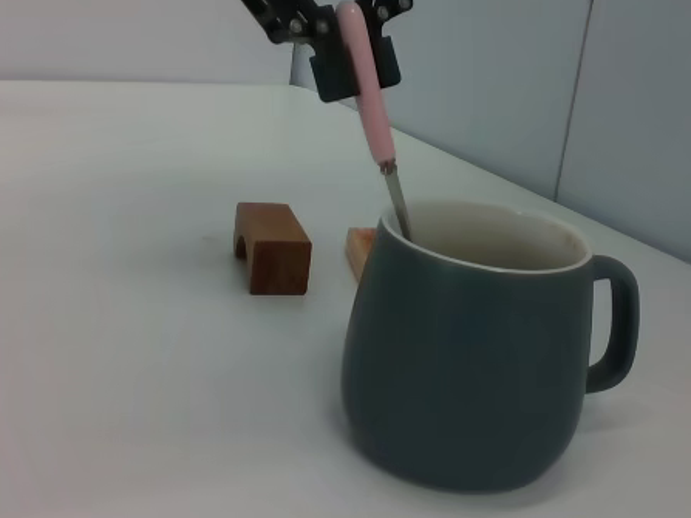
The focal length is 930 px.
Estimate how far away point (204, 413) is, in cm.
36.3
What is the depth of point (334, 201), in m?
0.644
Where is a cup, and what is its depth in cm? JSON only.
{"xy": [466, 382], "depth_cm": 32.0}
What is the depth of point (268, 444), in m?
0.349
